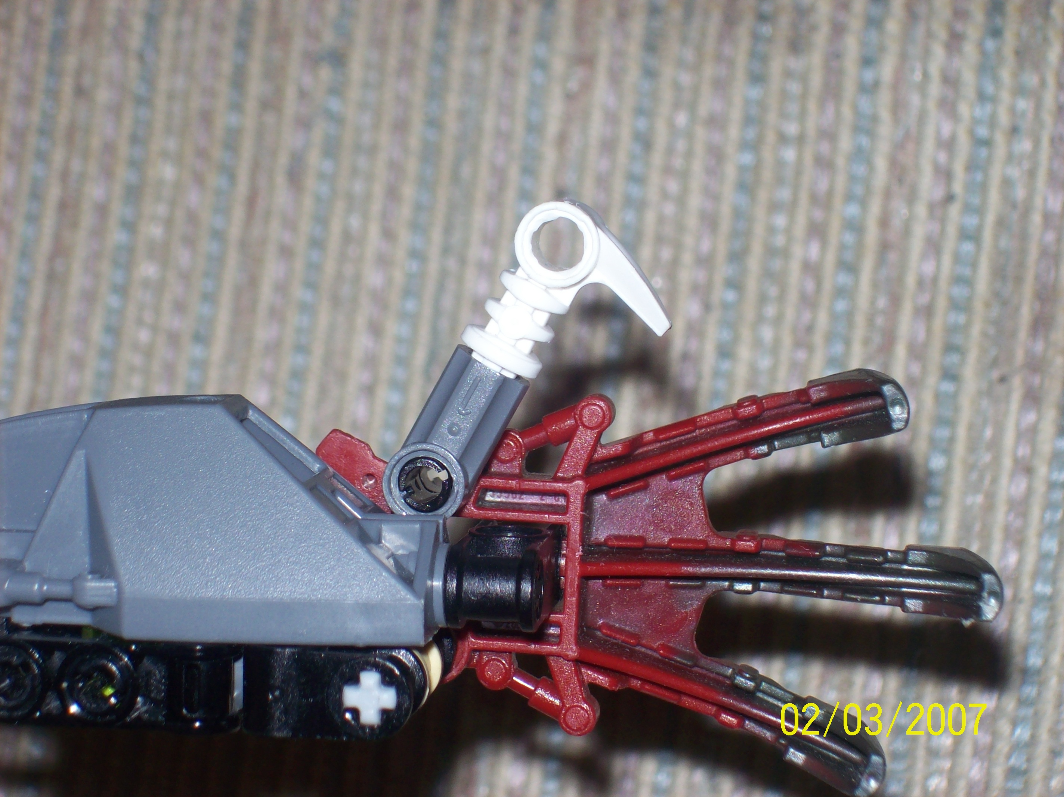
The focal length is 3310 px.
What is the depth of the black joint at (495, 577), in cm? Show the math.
Edges: (444, 576), (558, 576)
Physical size ≈ 1.0 cm
Apparent size = 558 − 444 = 114 px
Depth = focal length × physical size ÷ apparent size = 3310 × 1.0 ÷ 114 = 29.0 cm
